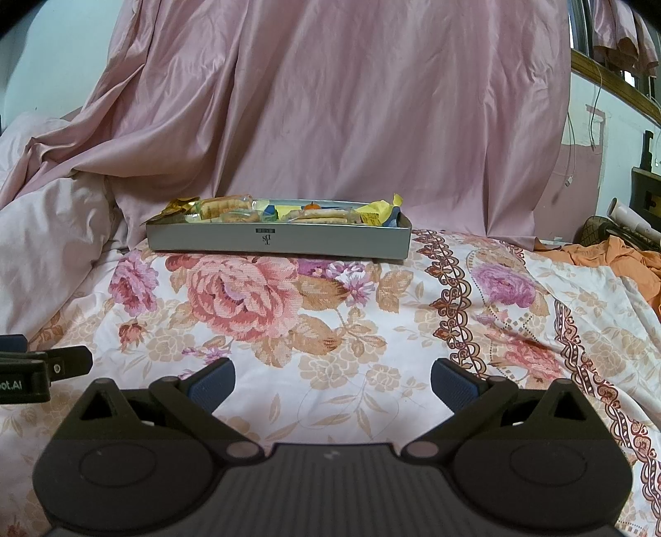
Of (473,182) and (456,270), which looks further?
(473,182)

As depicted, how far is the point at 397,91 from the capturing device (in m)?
0.492

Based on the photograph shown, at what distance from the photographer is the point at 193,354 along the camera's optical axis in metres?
0.301

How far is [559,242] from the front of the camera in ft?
2.398

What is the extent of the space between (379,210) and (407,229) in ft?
0.756

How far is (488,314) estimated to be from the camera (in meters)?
0.339

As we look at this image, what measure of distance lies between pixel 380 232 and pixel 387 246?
0.019m

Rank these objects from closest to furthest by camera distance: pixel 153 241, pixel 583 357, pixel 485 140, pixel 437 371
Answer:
1. pixel 437 371
2. pixel 583 357
3. pixel 153 241
4. pixel 485 140

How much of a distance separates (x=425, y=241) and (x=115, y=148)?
490 millimetres

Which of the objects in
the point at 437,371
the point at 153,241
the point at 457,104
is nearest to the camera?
the point at 437,371

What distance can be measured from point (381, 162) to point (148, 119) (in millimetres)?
474

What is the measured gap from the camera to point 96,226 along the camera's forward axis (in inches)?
15.08

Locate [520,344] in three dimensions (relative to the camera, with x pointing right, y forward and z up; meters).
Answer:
(0.225, 0.314, -0.069)

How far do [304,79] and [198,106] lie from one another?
0.236 metres

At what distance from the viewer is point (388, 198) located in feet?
2.053

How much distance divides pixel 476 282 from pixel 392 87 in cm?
40.7

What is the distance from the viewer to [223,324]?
0.341 meters

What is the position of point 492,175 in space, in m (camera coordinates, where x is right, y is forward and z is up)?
(0.370, 0.608, 0.259)

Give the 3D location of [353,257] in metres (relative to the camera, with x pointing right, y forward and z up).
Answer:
(0.023, 0.356, 0.034)

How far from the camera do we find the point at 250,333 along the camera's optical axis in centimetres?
33.0

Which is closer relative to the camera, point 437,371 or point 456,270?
point 437,371

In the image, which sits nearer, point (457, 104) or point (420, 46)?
point (420, 46)

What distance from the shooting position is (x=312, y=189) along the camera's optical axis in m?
0.604
